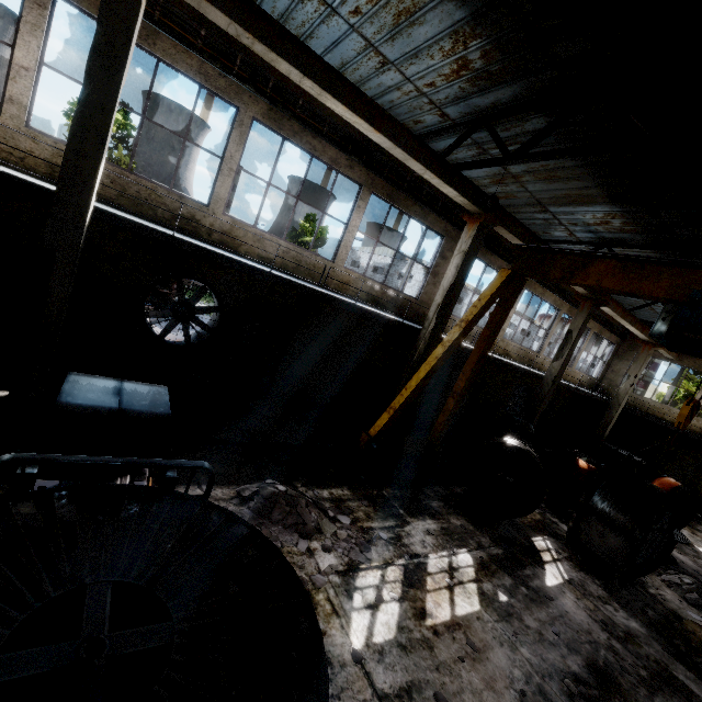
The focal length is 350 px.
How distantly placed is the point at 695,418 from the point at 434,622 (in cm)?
2390

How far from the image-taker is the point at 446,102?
8820mm

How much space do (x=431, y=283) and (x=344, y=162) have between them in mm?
5644

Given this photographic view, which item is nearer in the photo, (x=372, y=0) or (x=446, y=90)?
(x=372, y=0)

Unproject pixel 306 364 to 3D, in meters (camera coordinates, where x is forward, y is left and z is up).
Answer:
(12.48, 1.58, -0.49)

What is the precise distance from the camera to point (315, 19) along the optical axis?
7.73m

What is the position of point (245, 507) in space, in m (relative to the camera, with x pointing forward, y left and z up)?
(6.39, 1.93, -2.85)

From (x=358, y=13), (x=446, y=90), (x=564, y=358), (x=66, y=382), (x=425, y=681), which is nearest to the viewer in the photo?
(x=66, y=382)

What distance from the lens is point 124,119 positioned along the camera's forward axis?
20.2 metres

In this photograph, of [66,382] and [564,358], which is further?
[564,358]

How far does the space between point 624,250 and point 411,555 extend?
13.8 m

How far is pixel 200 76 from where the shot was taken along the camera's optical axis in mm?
8391

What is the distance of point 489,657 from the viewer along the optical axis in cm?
533

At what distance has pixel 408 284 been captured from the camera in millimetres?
44062

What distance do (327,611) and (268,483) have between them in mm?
2600

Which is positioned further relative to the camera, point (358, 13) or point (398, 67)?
point (398, 67)

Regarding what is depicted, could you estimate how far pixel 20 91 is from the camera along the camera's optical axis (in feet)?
23.3

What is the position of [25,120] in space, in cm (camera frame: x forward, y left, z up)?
(729, 676, 480)

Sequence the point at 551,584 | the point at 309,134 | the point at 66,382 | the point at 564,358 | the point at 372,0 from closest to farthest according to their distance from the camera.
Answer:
the point at 66,382, the point at 372,0, the point at 551,584, the point at 309,134, the point at 564,358

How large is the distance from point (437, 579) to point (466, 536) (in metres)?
2.12

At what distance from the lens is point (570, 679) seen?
5520mm

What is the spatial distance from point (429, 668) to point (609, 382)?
84.5ft

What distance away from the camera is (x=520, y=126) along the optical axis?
28.5 feet
